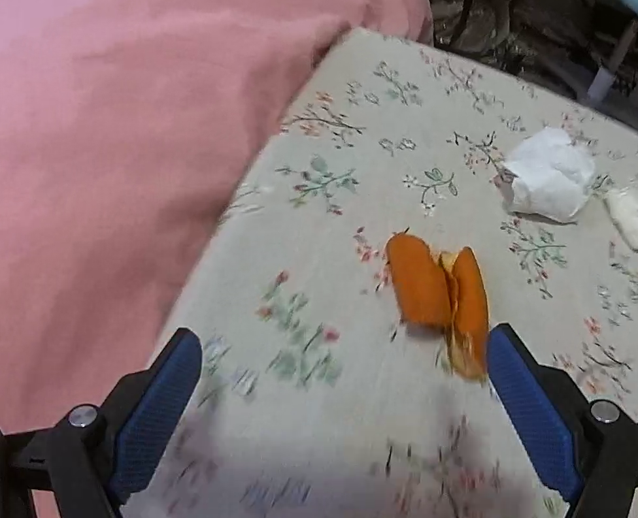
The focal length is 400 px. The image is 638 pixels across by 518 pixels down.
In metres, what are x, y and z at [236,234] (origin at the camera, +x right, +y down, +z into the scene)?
(-0.039, -0.011, 0.187)

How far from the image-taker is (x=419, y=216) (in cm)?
20.9

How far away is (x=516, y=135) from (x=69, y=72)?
0.298m

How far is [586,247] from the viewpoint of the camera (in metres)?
0.213

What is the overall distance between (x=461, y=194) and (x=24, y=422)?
24.6cm

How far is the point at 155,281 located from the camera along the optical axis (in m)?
0.168

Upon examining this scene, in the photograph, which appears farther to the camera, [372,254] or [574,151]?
[574,151]

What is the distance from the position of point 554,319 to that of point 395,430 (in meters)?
0.105

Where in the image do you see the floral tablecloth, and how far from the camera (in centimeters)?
(344, 441), 14.4 centimeters

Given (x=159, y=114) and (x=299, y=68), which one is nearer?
(x=159, y=114)

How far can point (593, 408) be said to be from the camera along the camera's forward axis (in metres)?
0.066

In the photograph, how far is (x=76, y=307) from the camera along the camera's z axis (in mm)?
141

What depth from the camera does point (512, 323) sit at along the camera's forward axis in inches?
7.08

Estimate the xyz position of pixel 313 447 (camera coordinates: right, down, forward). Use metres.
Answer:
(-0.003, 0.072, 0.141)

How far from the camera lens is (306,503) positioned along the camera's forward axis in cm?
12.9

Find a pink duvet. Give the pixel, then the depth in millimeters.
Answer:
(50, 179), 148 millimeters

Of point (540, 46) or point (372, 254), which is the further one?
point (540, 46)

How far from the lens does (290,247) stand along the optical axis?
188mm

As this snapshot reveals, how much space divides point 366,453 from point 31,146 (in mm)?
199
